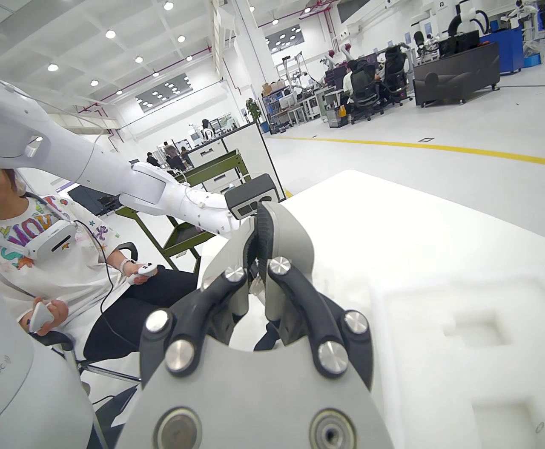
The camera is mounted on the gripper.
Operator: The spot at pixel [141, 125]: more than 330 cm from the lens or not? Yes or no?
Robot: yes
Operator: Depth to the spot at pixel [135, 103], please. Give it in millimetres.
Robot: roughly 5329 mm
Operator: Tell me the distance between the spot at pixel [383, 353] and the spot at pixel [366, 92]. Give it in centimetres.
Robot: roughly 435.0 cm
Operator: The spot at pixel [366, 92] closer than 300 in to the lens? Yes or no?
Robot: yes
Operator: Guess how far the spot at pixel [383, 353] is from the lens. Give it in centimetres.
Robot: roughly 20.6 cm
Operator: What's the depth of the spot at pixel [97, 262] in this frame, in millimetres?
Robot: roughly 724 mm
